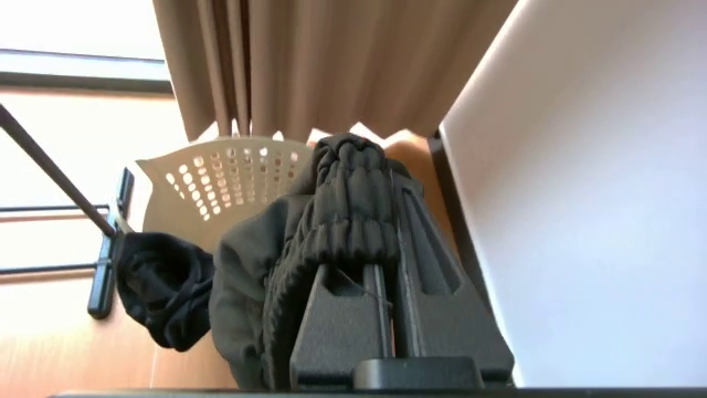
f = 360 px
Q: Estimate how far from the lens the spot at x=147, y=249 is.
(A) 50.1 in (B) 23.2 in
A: (B) 23.2 in
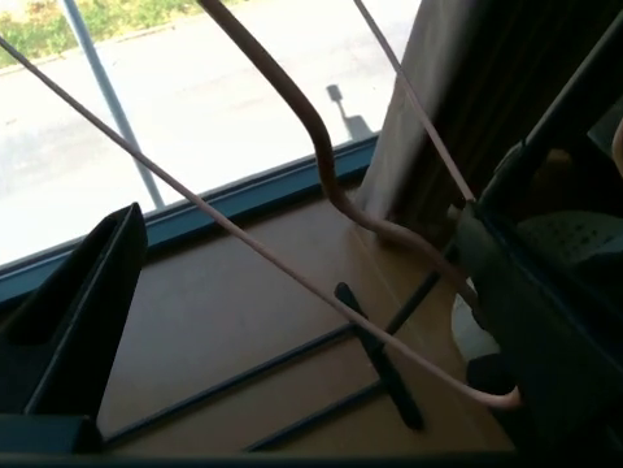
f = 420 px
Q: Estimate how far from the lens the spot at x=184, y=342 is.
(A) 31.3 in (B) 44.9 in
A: (B) 44.9 in
